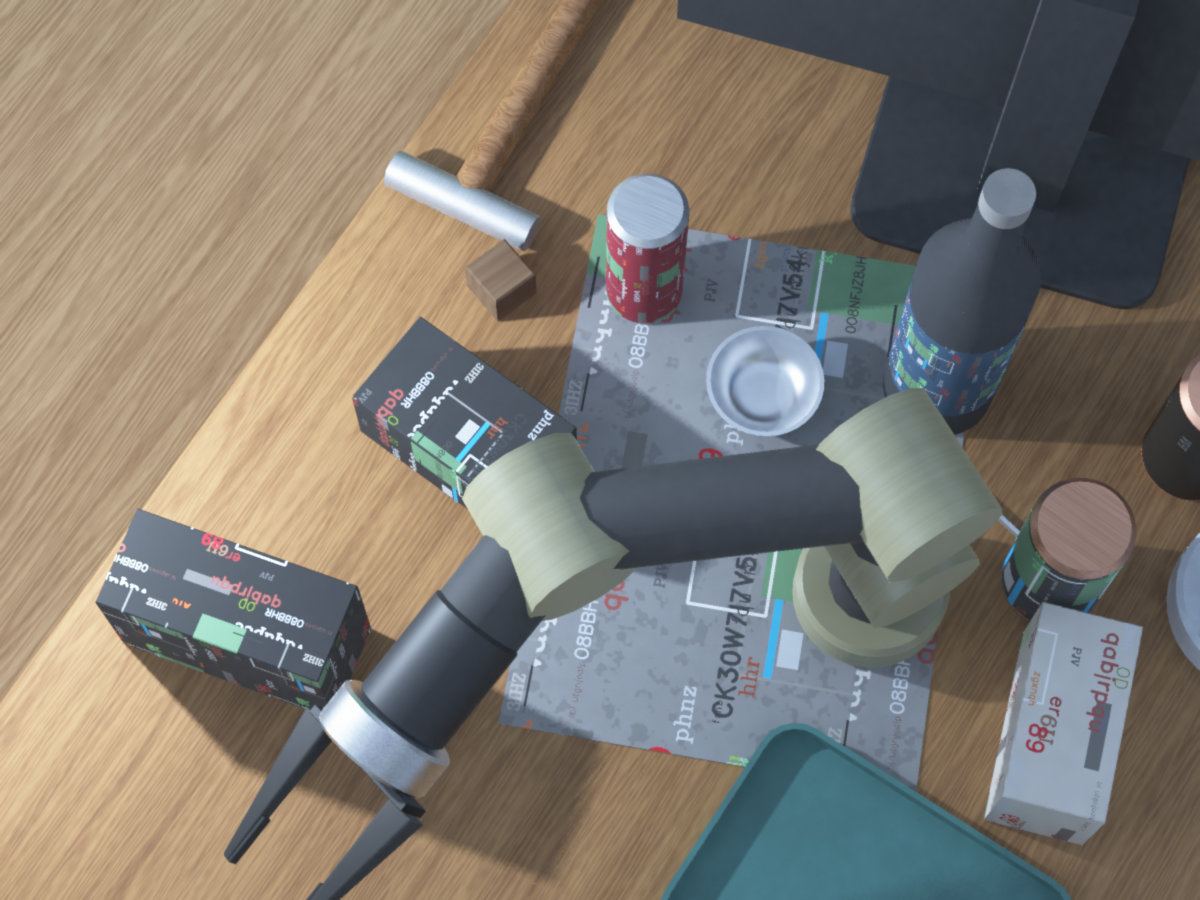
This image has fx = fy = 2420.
Measured point to point, the box at <1064, 724> and point <917, 72> are 0.4 m apart.
The hammer at <497, 141> lies at a distance from point <1044, 774> of about 0.6 m.
The camera's distance to the box at <1064, 724> comes out to 1.5 m.
The hammer at <497, 141> lies at roughly 1.7 m from the camera.
Measured from the camera, the can at <646, 247> is 1.5 m away.
